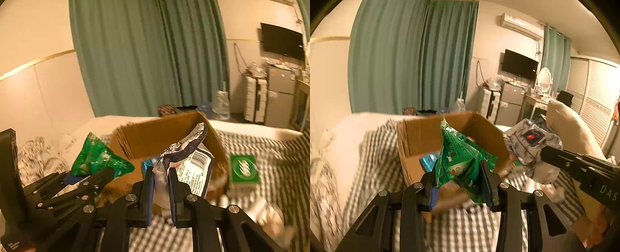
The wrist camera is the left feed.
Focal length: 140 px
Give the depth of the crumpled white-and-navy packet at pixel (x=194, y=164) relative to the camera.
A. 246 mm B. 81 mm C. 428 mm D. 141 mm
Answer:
D.
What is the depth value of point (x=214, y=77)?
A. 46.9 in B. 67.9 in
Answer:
B.
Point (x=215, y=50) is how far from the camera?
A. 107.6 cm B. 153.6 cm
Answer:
B.
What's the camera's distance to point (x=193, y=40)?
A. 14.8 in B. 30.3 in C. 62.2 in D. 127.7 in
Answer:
C.
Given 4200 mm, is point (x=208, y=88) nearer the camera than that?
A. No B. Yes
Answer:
B.
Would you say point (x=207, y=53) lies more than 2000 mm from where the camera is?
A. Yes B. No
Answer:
B.
